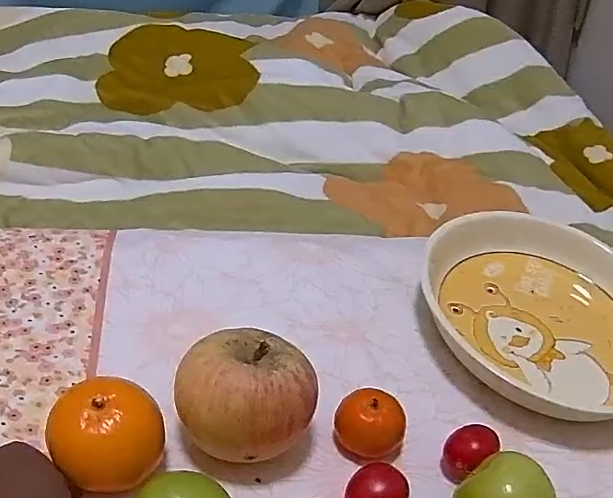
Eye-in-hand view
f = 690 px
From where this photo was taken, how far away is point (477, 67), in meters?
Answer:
It's 1.223 m away.
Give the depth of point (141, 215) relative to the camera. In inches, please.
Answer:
32.3 in, roughly.
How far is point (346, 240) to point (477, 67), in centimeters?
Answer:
That's roughly 82.2 cm.
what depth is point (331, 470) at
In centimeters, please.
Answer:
Depth: 35.6 cm.
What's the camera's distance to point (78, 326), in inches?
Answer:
That's 16.4 in.
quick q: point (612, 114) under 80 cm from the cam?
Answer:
no
